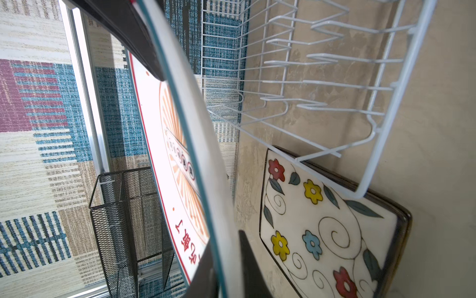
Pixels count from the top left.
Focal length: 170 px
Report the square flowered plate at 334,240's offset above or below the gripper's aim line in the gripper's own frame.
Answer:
Down: 4.8 inches.
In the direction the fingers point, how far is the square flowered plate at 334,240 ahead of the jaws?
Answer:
3.3 inches.
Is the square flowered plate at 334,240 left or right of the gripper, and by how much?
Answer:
Right: 5.6 inches.
